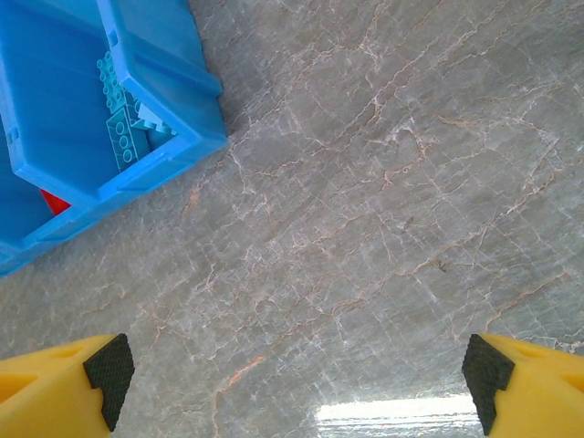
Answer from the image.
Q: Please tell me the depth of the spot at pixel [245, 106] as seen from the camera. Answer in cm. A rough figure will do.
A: That's 33 centimetres.
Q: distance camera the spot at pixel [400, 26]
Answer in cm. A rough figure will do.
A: It's roughly 26 centimetres from the lens.
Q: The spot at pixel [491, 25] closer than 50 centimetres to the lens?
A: yep
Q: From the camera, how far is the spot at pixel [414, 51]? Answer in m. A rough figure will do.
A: Maybe 0.26 metres.
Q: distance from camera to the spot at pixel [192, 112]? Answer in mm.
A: 290 millimetres, roughly.
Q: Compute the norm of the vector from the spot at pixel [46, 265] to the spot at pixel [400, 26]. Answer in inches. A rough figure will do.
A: I'd say 21 inches.
